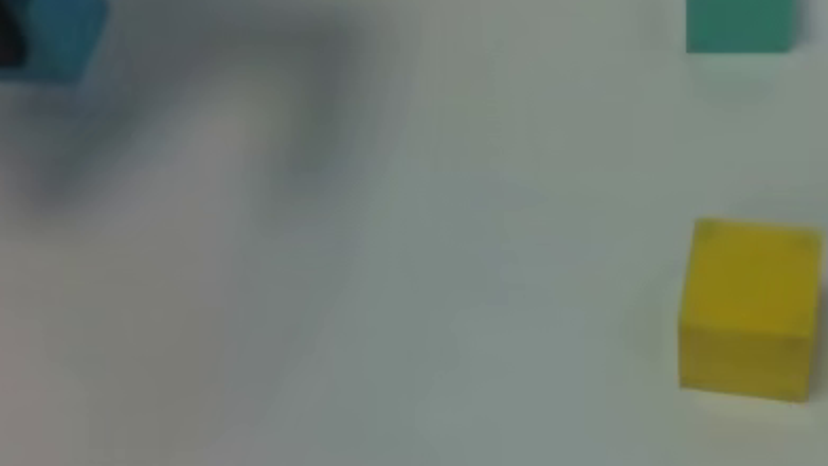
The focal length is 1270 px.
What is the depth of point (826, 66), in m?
0.482
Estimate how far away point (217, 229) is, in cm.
45.0
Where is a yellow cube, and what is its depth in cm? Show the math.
Position in the image: (754, 278)
Opposite edges: (741, 393), (758, 224)
Apparent span = √((758 - 741)² + (393 - 224)²) = 170 px
Physical span ≈ 5.2 cm
Distance from the camera = focal length × physical span / apparent span = 1270 × 5.2 / 170 = 38.8 cm
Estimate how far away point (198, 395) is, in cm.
40.7
